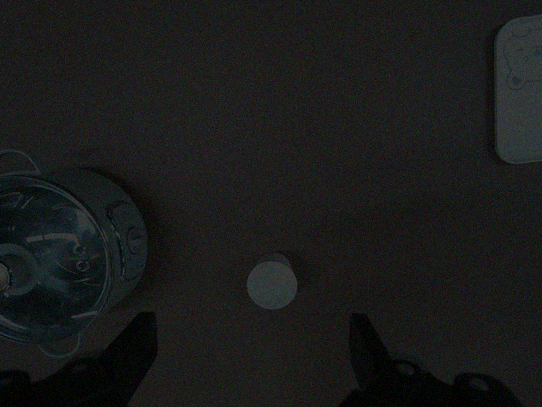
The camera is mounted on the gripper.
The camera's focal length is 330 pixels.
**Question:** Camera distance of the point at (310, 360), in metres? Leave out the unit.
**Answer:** 0.606

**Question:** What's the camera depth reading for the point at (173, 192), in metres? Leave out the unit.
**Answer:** 0.566

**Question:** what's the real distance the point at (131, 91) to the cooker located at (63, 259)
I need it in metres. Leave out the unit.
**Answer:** 0.290

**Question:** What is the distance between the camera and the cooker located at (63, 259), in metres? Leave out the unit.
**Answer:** 0.512

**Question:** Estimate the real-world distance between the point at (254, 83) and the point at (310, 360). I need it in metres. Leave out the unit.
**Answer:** 0.501

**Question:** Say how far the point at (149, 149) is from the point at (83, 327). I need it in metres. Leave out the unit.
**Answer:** 0.290

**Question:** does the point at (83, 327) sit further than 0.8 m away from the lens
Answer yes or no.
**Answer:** no

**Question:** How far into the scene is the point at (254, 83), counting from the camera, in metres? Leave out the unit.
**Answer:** 0.534

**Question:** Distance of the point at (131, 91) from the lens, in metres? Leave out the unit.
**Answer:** 0.543

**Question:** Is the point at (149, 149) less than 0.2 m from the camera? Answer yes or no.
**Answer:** no

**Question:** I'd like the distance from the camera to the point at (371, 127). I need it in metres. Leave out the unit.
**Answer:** 0.539

